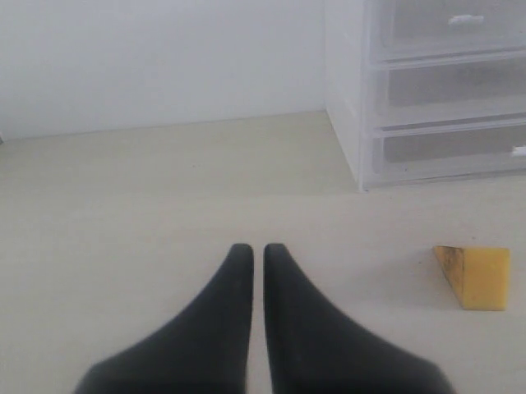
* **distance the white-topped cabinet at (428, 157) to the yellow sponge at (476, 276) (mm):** 181
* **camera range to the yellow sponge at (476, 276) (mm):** 312
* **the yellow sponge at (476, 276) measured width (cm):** 4.8
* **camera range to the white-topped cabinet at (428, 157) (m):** 0.461
